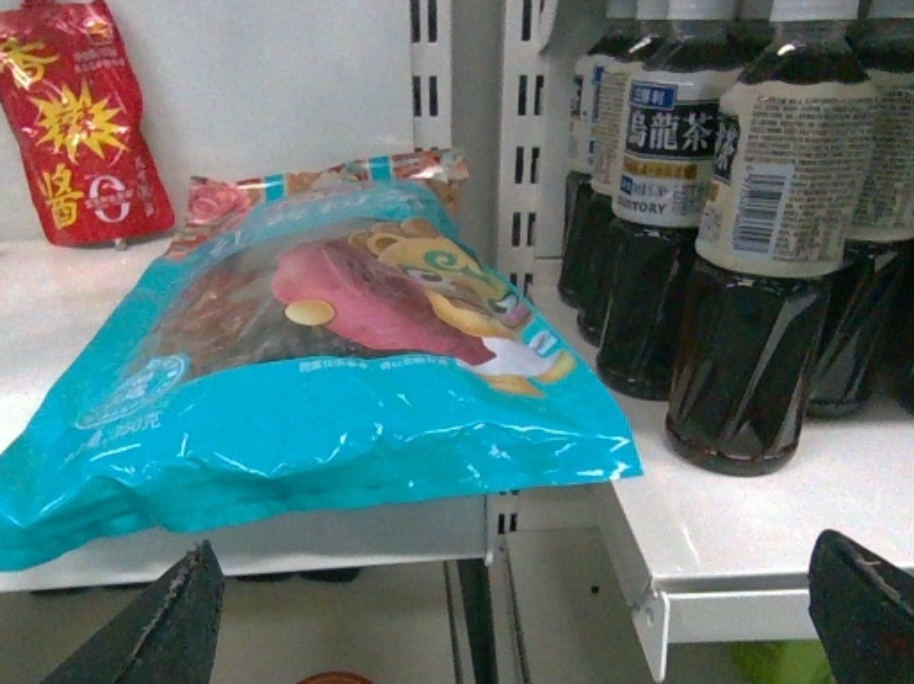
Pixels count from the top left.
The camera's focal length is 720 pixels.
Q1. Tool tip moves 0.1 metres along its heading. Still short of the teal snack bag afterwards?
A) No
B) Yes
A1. B)

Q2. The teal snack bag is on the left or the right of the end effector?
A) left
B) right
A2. A)

